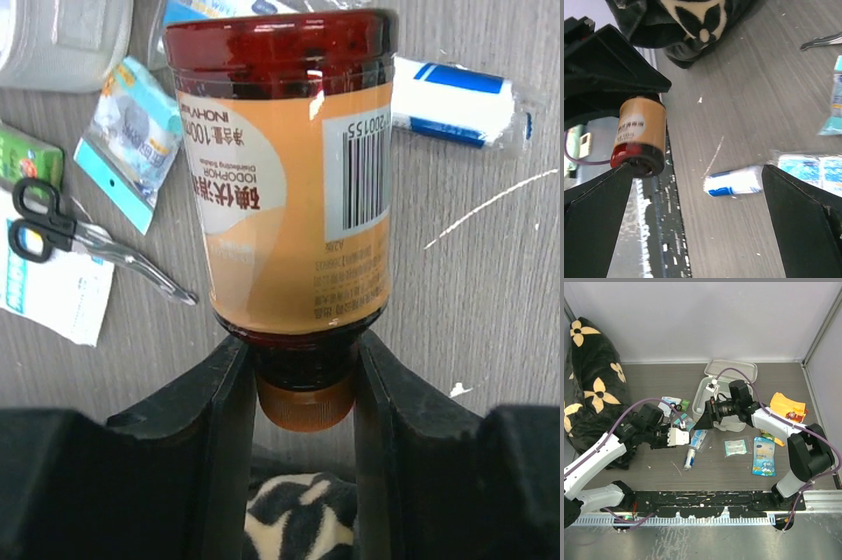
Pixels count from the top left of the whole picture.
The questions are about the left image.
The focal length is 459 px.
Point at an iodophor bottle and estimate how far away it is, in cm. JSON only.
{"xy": [285, 210], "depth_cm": 8.6}
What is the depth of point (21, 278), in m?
0.34
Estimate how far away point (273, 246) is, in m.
0.09
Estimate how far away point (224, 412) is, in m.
0.09
